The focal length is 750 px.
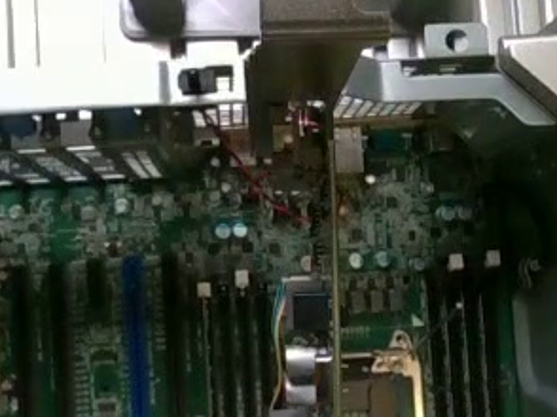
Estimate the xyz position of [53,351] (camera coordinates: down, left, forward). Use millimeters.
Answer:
(78, 122, 398)

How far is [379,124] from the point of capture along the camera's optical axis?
1.303ft

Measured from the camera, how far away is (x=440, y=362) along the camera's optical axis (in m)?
0.412

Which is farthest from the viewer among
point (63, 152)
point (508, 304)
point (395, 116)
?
point (508, 304)

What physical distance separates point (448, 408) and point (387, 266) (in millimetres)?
85

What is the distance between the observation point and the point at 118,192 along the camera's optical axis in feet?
1.349

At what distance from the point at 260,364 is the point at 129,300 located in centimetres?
7.9

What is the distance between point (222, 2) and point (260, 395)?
0.741ft

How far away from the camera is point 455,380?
1.348ft

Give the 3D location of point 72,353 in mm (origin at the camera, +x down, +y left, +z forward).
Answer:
(79, 112, 399)

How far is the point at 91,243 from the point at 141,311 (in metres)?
0.047

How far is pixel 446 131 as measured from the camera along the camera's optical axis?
0.400 m

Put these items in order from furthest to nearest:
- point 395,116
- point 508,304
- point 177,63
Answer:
point 508,304 → point 395,116 → point 177,63

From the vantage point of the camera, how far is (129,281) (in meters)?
0.400

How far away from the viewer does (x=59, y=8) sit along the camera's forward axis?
0.437 meters

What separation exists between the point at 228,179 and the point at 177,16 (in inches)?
3.86

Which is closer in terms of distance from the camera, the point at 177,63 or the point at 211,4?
the point at 177,63

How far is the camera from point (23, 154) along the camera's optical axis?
12.48 inches

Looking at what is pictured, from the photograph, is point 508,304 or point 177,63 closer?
point 177,63

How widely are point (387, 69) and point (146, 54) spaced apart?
0.643ft

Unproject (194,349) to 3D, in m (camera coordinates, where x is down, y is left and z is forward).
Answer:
(0.077, 0.046, 0.403)

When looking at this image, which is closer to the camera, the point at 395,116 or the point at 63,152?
the point at 63,152

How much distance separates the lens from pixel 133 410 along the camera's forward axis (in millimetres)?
394
